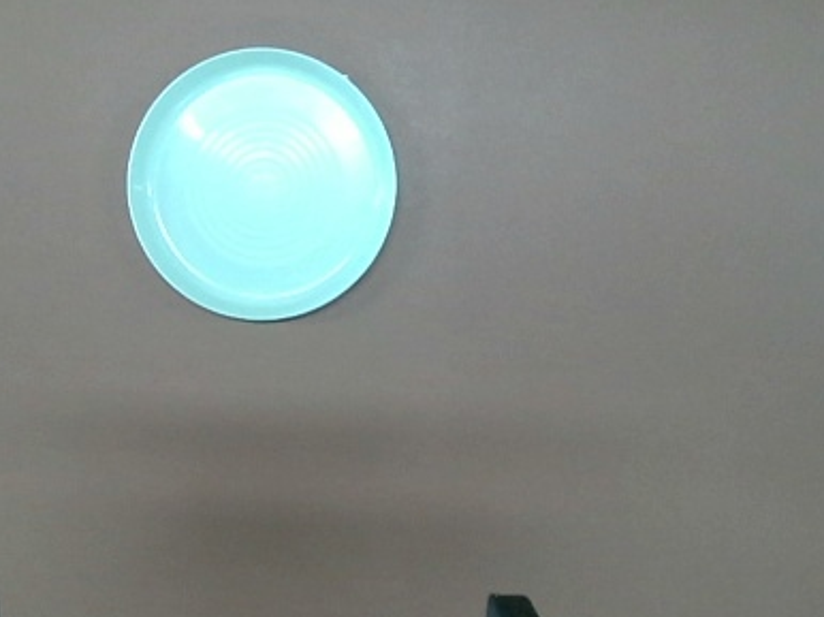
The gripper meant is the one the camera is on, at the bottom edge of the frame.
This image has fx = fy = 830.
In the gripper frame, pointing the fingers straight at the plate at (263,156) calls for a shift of 0.5 inches left and 4.9 inches up.
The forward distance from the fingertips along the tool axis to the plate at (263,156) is 16.7 inches.
